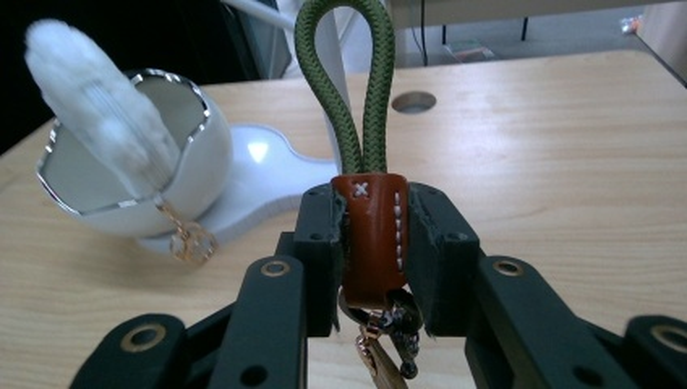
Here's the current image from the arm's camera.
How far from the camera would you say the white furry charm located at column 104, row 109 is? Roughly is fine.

I'd estimate 19 cm.

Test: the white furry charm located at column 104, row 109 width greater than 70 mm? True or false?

false

